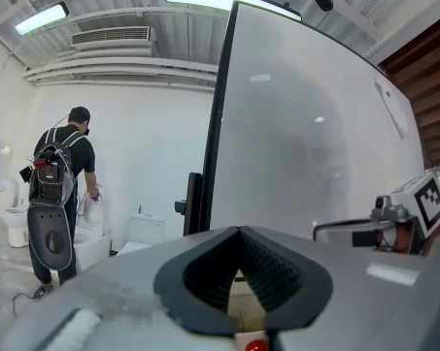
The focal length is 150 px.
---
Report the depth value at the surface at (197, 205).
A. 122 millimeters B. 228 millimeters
B
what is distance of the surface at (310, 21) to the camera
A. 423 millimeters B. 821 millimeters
B
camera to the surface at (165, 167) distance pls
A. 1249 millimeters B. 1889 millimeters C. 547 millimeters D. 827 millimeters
B
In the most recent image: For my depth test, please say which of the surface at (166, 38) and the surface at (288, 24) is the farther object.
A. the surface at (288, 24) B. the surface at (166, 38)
B
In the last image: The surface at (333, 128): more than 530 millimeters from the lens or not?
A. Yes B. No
B
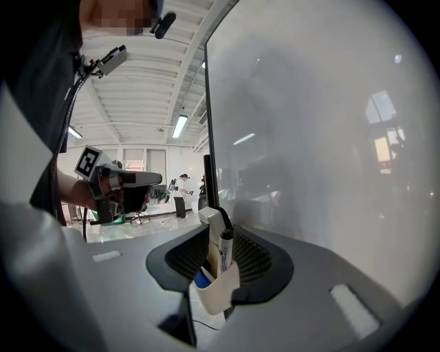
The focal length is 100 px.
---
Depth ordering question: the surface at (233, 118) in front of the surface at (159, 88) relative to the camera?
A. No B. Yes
B
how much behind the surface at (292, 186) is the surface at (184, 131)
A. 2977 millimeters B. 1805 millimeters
A
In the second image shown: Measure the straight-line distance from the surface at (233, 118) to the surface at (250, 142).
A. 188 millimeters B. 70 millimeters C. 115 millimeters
B
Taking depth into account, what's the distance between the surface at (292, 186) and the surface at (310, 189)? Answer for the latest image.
21 millimeters
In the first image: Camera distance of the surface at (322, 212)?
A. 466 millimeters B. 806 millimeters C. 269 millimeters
C
